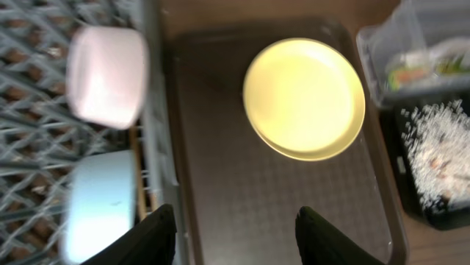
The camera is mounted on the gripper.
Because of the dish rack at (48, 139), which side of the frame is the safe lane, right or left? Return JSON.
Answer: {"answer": "right"}
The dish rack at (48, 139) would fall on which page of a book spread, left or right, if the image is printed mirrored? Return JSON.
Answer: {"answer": "right"}
